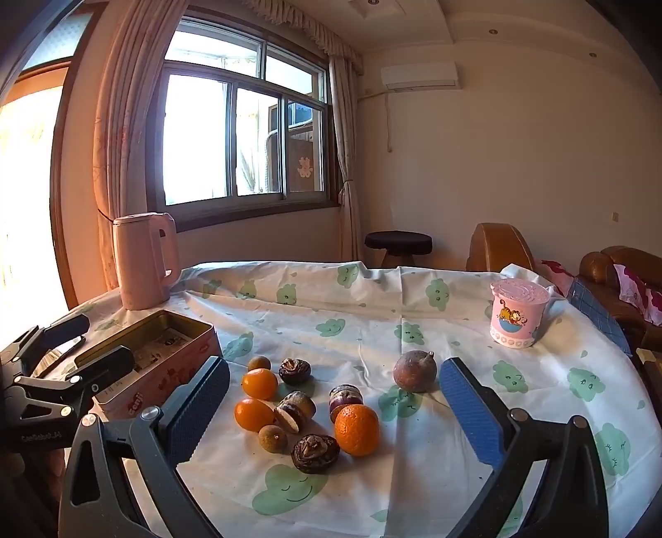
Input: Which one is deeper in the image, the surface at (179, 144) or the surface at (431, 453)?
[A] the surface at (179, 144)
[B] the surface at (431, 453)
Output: [A]
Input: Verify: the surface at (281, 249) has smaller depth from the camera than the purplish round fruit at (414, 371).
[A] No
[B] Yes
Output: [A]
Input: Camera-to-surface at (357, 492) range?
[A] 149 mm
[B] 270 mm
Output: [A]
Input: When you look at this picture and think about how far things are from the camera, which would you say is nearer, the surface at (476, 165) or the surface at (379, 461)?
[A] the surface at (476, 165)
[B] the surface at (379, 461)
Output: [B]
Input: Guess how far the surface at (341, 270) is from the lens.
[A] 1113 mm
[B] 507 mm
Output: [B]
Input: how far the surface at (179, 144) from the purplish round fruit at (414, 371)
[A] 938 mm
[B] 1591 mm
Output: [B]
